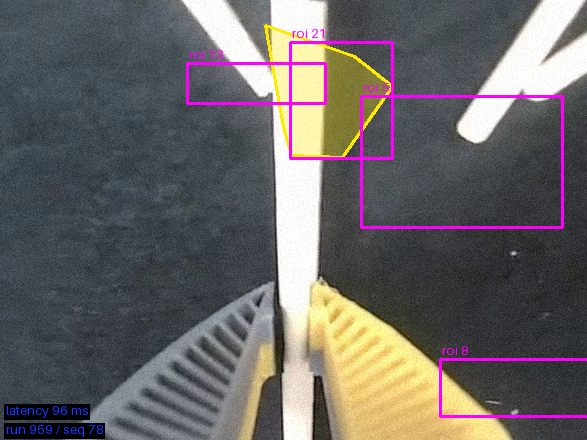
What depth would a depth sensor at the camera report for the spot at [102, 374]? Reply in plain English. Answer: 14.7 cm from the camera.
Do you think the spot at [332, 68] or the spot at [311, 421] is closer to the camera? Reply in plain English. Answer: The spot at [332, 68] sits closer.
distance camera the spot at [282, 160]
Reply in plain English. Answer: 10.9 cm.
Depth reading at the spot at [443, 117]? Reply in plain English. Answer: Roughly 11.0 cm.
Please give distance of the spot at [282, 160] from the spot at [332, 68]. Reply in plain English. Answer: roughly 2.0 cm
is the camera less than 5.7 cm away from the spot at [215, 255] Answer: no
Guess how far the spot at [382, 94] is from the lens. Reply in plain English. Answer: It's about 10.8 cm away.
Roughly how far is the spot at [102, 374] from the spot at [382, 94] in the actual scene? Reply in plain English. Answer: Roughly 9.8 cm.
